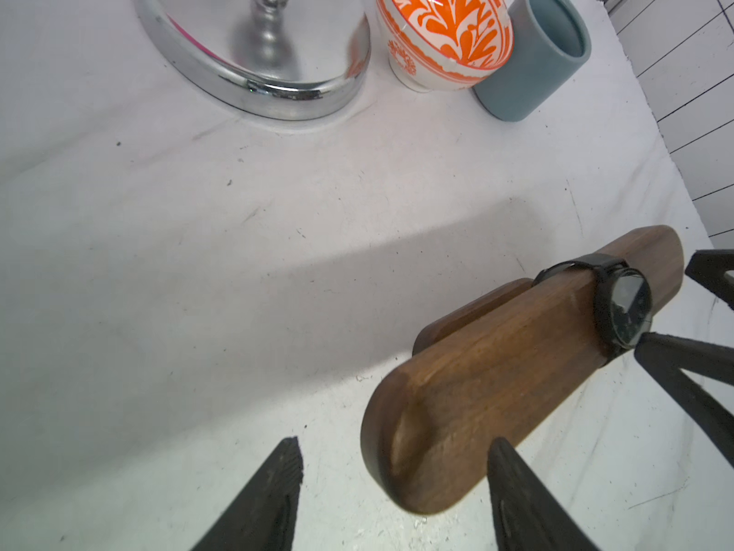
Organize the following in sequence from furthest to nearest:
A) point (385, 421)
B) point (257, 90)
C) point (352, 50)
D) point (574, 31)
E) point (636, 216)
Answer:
point (636, 216)
point (574, 31)
point (352, 50)
point (257, 90)
point (385, 421)

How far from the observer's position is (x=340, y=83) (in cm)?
21.2

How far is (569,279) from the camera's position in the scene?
153 mm

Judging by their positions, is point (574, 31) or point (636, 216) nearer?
point (574, 31)

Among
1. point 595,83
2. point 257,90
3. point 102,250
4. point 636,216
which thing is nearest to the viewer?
point 102,250

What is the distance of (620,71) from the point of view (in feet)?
1.37

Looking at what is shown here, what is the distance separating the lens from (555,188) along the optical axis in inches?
11.70

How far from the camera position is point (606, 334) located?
0.493 ft

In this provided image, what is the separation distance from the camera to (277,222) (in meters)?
0.19

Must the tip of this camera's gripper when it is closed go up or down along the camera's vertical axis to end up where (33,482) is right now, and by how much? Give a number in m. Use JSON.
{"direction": "down", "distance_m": 0.025}

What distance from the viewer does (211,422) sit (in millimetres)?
154

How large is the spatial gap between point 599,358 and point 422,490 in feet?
0.38

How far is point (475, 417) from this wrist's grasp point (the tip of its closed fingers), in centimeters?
3.9

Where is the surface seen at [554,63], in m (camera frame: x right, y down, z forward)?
(0.148, -0.157, 0.235)

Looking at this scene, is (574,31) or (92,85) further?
(574,31)

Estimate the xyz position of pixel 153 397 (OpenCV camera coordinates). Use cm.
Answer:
(-9.8, 5.3, 14.9)

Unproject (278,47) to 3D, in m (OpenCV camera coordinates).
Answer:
(-0.053, -0.130, 0.193)

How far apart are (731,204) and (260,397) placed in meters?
0.68

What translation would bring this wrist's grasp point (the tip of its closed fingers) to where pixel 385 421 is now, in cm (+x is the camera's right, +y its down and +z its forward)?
(0.0, -0.5, 0.8)

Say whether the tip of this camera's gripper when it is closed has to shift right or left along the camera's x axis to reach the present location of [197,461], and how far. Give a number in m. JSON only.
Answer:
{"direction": "left", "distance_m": 0.085}

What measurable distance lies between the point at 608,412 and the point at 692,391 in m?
0.17

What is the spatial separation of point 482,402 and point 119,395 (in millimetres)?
157

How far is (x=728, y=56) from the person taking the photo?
0.40m

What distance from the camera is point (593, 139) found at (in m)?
0.35

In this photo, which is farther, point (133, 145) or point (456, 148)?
point (456, 148)

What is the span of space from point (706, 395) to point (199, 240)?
0.24 metres

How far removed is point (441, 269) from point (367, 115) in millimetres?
121
